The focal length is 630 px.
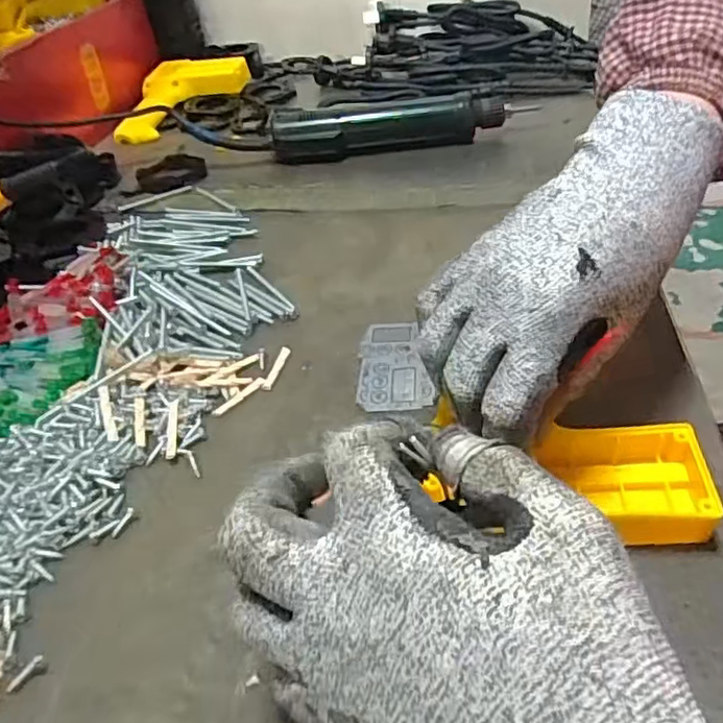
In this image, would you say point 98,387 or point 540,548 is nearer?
point 540,548

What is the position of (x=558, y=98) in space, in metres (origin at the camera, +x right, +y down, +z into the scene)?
(0.203, -0.272, 0.601)

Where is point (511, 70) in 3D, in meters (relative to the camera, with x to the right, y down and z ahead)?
(0.164, -0.319, 0.638)

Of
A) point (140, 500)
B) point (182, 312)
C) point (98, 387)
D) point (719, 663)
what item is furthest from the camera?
point (182, 312)

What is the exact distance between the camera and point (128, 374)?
1.177 feet

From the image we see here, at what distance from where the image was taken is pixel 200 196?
0.527 metres

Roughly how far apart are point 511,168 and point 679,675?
1.484 ft

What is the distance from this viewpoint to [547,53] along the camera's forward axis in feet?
2.145

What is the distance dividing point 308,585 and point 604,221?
6.37 inches

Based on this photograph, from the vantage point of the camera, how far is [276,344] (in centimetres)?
38.1

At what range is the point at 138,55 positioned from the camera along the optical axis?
2.355ft

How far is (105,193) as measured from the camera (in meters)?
0.561

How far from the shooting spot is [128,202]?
0.529 m

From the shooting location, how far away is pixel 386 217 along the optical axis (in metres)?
0.468

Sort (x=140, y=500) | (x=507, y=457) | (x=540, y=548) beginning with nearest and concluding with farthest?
(x=540, y=548) → (x=507, y=457) → (x=140, y=500)

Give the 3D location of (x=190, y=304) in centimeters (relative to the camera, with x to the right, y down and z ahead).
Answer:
(-10.6, -3.8, 40.4)

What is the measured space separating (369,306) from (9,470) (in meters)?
0.204

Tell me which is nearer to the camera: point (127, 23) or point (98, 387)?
point (98, 387)

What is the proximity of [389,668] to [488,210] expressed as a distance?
359 mm

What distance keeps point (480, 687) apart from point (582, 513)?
5.1 cm

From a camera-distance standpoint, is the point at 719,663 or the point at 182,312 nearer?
the point at 719,663

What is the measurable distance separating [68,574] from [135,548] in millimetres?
27

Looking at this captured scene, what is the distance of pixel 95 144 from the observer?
662 mm
